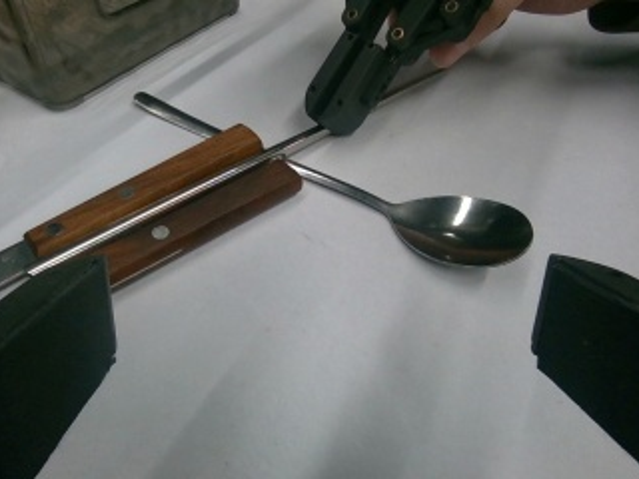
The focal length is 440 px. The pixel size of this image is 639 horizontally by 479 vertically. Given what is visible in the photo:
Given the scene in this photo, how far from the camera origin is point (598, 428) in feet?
0.46

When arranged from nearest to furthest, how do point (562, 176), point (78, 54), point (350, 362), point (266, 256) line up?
point (350, 362) → point (266, 256) → point (78, 54) → point (562, 176)

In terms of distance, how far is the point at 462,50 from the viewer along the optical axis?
0.21 m

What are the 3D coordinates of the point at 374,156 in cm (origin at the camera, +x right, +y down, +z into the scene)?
(2.5, -3.9, 20.7)

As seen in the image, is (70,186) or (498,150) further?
(498,150)

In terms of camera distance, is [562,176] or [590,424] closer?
[590,424]

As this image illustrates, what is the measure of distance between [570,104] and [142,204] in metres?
0.24

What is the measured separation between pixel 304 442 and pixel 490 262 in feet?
0.29

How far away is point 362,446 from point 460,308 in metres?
0.06

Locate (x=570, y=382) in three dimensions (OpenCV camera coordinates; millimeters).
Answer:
(43, 25, 78)

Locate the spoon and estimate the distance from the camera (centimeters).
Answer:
(462,228), 17.0 centimeters

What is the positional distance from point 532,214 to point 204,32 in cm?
20.7

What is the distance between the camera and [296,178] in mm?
177

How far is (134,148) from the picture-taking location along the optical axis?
0.611ft

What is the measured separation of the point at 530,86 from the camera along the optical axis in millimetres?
271

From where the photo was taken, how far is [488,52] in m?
0.29

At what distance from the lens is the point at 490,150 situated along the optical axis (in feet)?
0.73

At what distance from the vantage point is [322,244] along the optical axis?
6.64 inches
